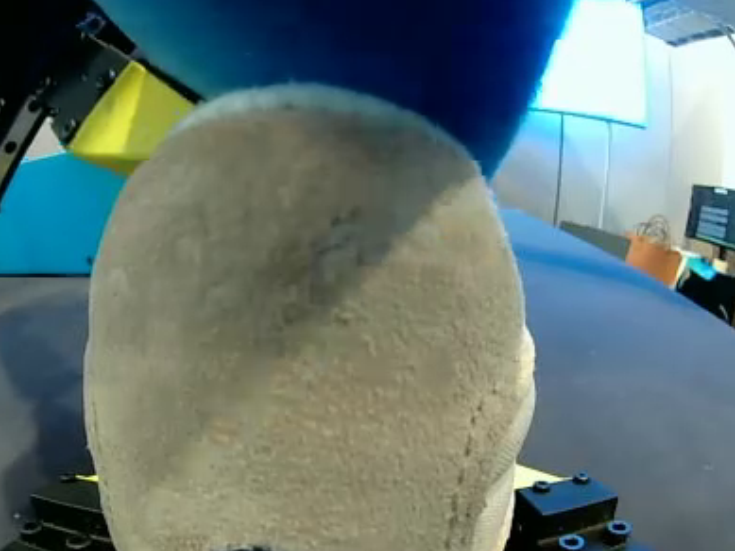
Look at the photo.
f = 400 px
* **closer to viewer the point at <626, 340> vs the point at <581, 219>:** point at <626, 340>
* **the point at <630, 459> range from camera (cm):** 14
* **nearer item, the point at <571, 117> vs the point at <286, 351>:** point at <286, 351>
